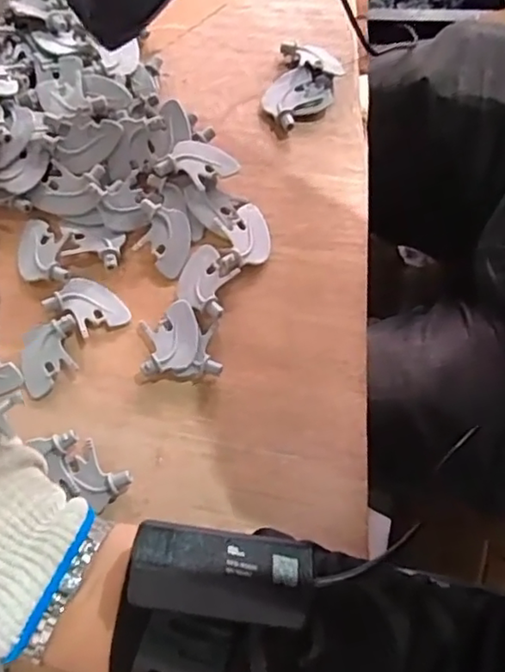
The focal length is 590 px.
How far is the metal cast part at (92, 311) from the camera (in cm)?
34.8
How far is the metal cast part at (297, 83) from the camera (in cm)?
40.0
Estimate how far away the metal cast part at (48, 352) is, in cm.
33.8
